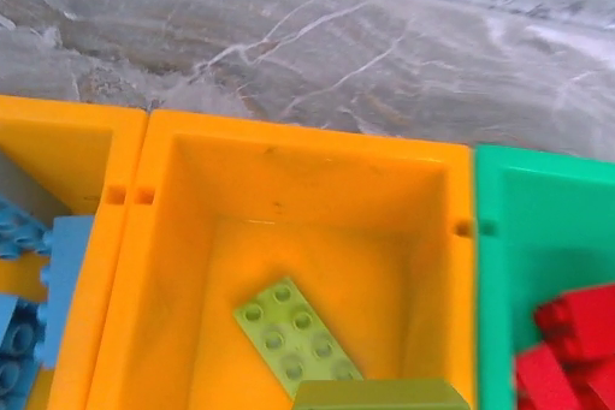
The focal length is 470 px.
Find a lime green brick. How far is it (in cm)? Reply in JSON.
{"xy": [283, 325], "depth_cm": 21.8}
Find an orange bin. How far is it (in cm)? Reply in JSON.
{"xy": [244, 205], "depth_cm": 22.0}
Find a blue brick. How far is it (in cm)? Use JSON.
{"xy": [12, 328], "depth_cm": 18.9}
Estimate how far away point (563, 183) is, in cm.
18.7
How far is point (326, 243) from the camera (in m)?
0.24
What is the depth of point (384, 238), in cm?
24.2
